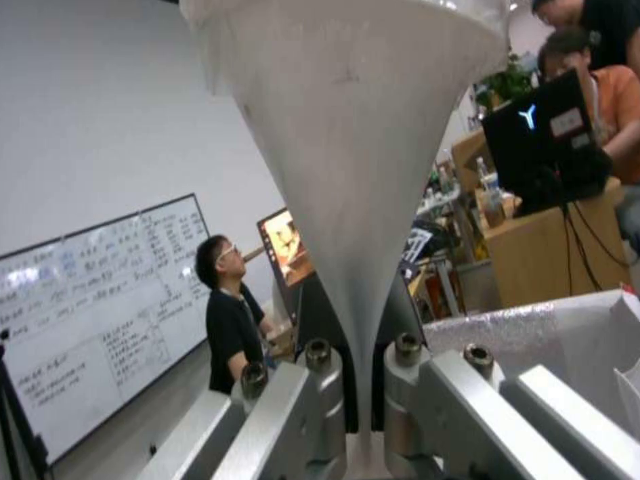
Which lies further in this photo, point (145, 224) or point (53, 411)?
point (145, 224)

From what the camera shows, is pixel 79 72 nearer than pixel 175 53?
Yes

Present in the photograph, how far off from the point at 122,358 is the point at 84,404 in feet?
0.94

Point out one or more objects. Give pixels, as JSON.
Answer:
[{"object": "cup", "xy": [347, 133]}]

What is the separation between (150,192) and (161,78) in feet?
2.98

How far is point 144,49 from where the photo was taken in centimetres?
299.1

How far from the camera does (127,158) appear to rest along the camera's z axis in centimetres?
261.3

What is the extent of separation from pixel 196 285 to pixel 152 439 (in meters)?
0.92

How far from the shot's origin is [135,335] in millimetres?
2294

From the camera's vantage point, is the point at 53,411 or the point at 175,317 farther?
the point at 175,317

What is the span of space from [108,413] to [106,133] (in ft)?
5.10

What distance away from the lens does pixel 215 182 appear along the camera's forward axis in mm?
3196

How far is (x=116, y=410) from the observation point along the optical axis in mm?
2102

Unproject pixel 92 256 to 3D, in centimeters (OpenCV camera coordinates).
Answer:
(-153.9, 8.3, 221.2)

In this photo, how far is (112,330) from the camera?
219.2cm

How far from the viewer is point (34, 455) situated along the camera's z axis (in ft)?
5.51

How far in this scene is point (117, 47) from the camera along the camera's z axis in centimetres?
279.6

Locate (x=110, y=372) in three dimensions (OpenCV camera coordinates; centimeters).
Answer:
(-136.1, 64.8, 212.3)
